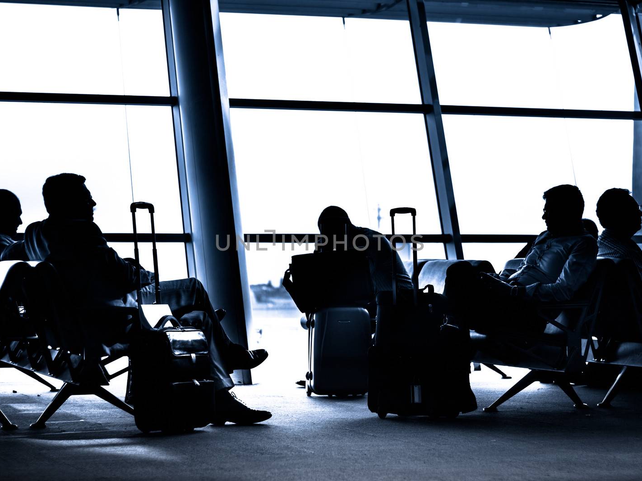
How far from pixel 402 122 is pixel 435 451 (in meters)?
5.09

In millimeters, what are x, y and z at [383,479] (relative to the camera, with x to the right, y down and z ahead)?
(179, 685, 2319)

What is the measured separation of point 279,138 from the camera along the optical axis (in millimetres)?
7221

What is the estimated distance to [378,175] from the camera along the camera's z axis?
24.5ft

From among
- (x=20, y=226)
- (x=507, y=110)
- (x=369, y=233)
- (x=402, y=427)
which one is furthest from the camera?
(x=507, y=110)

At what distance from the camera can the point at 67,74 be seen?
677 centimetres

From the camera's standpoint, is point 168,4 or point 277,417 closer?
point 277,417

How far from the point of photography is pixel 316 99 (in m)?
7.39

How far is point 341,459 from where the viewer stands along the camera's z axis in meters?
2.68

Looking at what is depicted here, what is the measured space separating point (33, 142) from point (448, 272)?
394cm

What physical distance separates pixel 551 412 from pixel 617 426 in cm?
57

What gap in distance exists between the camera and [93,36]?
700 cm

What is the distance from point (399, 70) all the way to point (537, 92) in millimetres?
1498

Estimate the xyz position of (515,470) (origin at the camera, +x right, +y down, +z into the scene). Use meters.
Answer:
(0.59, 0.70, 2.47)

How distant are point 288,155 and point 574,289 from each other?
12.3 feet

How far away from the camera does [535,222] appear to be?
7.80m

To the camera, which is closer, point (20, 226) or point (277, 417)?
point (277, 417)

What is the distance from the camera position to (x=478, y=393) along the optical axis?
5160 mm

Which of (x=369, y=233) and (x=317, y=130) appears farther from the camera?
(x=317, y=130)

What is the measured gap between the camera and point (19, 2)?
271 inches

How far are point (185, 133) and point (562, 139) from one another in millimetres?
3806

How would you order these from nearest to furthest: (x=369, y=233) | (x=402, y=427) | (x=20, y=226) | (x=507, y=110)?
(x=402, y=427), (x=369, y=233), (x=20, y=226), (x=507, y=110)

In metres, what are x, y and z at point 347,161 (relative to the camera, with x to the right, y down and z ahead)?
(0.24, -0.72, 7.42)
